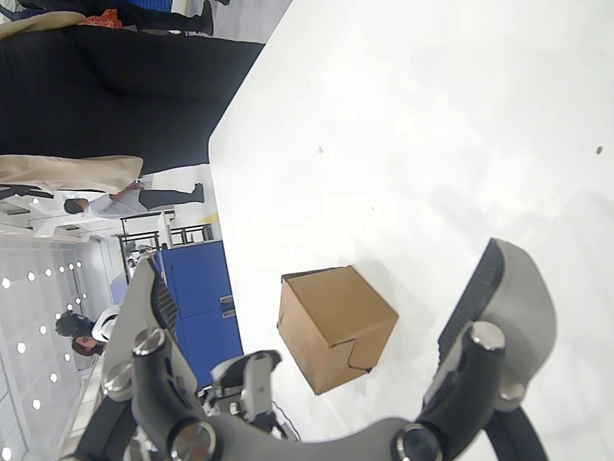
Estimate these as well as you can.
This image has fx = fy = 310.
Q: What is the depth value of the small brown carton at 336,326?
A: 0.262 meters
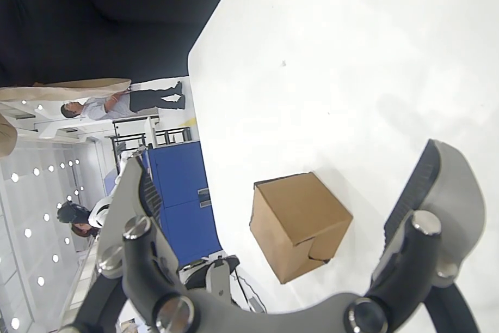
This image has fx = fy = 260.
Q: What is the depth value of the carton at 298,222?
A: 0.264 meters
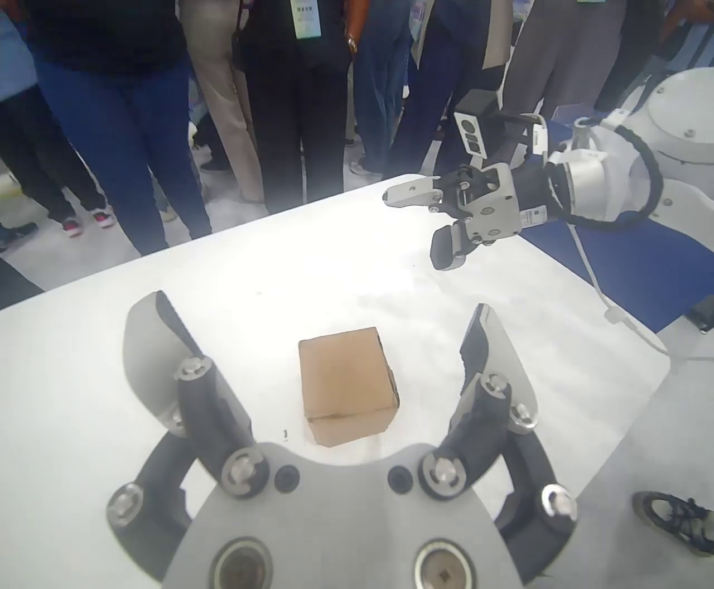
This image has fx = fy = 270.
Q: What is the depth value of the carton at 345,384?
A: 0.238 meters
